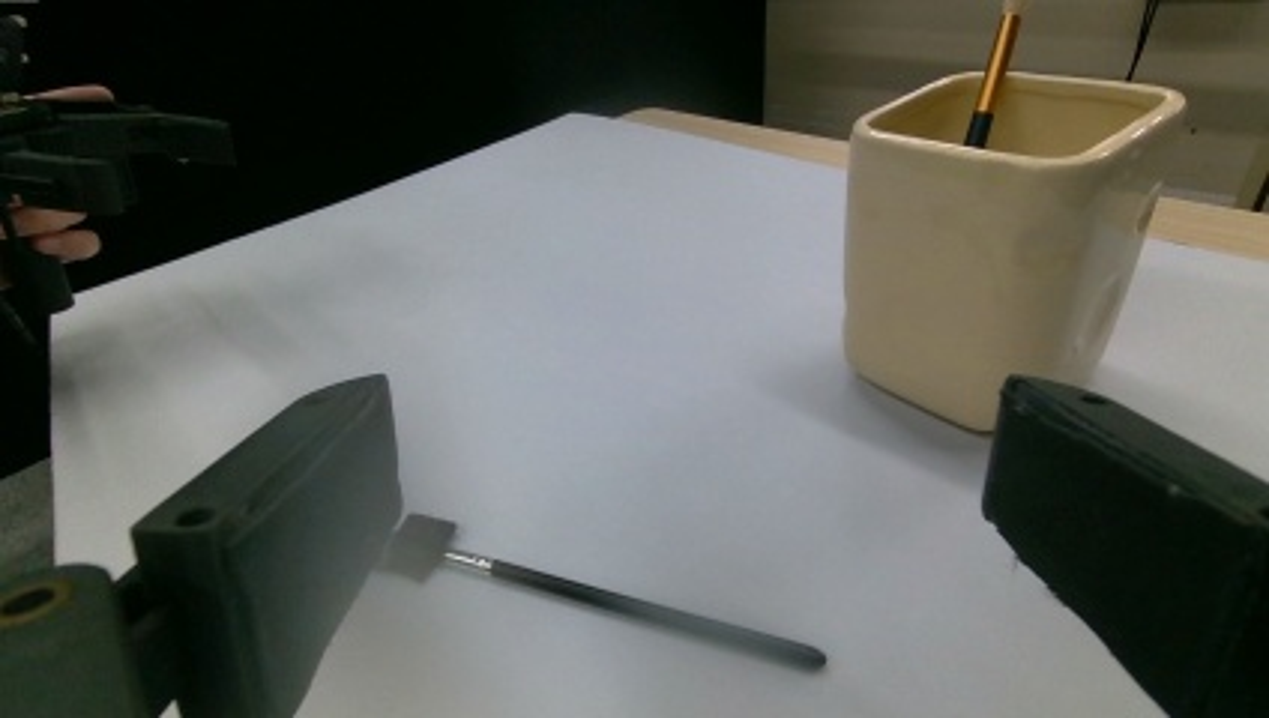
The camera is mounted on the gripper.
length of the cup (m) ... 0.135
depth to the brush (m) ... 0.215
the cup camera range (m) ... 0.196
